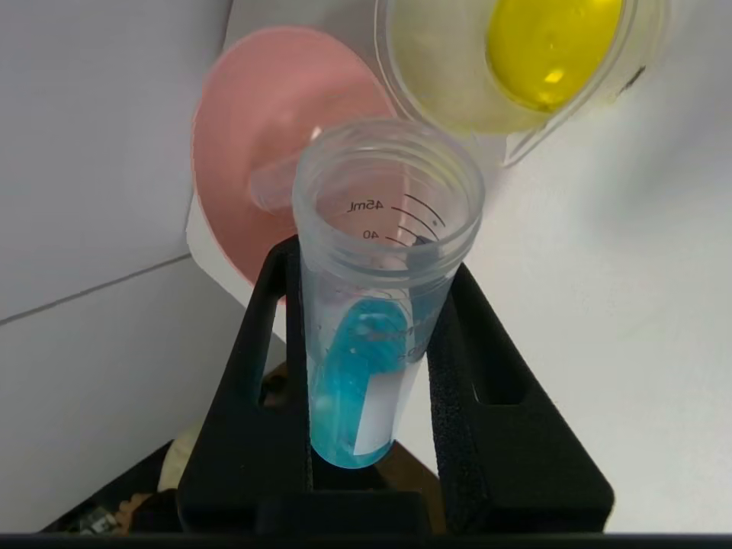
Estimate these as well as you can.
The distance from the camera to the point at (687, 69) is 227 millimetres.
In terms of distance to the camera, between the point at (718, 402) and the blue tube seen at (374, 305) the larger belongs to the point at (718, 402).
Of the point at (36, 455) and the point at (556, 79), the camera is farther from the point at (36, 455).
The camera's distance to the point at (577, 244) comes out to 275 millimetres.
The estimated depth of the point at (200, 304) from the camera is 539 millimetres.
The point at (13, 77) appears at a camera distance of 242 millimetres.
